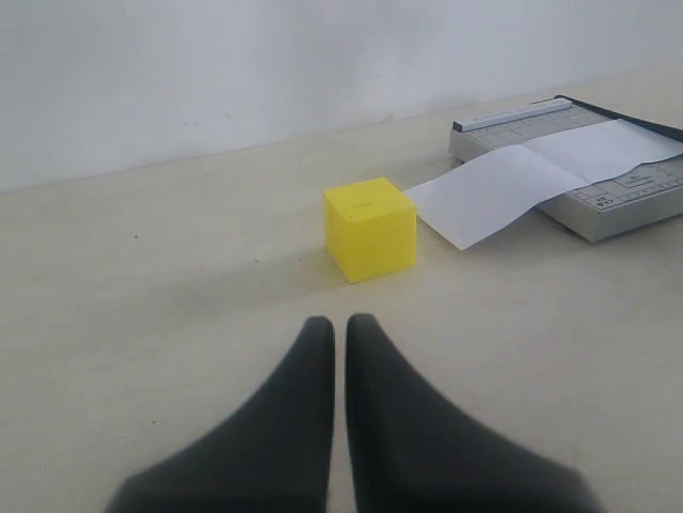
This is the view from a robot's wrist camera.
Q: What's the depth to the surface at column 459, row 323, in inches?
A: Approximately 15.3 inches.
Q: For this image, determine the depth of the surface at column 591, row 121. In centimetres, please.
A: Approximately 62.4 centimetres.
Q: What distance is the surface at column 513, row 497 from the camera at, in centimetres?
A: Approximately 5.1 centimetres.
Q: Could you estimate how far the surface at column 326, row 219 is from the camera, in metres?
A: Approximately 0.449 metres.
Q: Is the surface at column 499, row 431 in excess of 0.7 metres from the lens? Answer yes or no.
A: No.
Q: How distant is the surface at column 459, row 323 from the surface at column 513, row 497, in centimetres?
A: Approximately 35.0 centimetres.
